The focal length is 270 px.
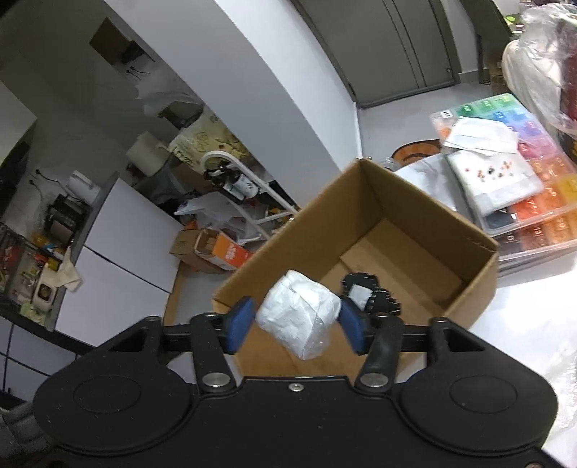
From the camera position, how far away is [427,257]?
25.6cm

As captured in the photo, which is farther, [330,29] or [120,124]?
[120,124]

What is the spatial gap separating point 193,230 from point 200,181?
32.2 cm

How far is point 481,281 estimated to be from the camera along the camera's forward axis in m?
0.139

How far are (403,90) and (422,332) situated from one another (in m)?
1.858

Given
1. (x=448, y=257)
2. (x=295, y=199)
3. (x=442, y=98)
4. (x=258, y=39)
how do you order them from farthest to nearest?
1. (x=442, y=98)
2. (x=295, y=199)
3. (x=258, y=39)
4. (x=448, y=257)

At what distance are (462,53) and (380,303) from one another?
5.808 feet

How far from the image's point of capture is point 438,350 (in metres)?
0.066

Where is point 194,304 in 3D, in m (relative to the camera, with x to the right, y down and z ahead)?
(-0.622, 0.408, 1.525)

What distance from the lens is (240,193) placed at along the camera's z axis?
1049mm

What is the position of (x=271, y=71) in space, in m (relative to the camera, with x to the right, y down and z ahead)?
(-0.070, -0.471, 0.654)

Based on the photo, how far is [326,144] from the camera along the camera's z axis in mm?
905

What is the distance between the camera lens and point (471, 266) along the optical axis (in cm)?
18.6

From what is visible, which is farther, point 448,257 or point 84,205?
point 84,205

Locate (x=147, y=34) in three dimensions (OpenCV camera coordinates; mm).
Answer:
(-430, -591, 517)

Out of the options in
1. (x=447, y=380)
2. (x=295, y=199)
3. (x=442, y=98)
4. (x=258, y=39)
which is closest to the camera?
(x=447, y=380)

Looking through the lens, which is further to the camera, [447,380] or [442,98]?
[442,98]

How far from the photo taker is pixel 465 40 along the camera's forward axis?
1.043 meters

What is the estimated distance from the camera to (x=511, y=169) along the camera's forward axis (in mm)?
184

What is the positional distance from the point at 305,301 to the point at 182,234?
149.4cm

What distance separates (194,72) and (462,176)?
2.535 ft

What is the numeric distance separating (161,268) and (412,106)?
188.1 cm

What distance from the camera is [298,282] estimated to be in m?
0.139
